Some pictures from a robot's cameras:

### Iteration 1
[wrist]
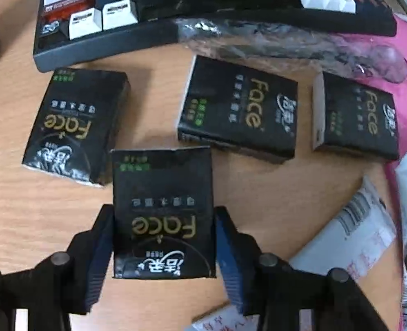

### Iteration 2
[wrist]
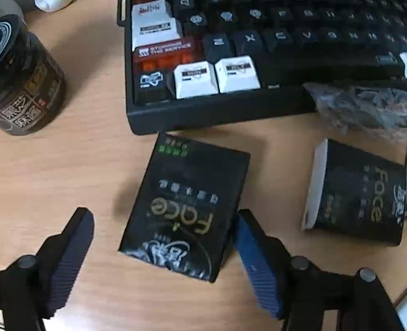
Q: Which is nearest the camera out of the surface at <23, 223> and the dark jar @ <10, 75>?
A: the dark jar @ <10, 75>
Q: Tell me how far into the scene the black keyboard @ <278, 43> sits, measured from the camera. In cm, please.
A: 12.8 cm
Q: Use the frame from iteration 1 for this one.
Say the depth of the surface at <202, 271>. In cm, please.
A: 10.6 cm
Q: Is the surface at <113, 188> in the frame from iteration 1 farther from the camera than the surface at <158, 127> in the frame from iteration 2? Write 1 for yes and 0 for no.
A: 0
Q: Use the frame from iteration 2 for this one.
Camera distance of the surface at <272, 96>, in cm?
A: 13.0 cm
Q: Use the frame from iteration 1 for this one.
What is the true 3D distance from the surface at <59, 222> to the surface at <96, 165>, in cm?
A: 4.5 cm
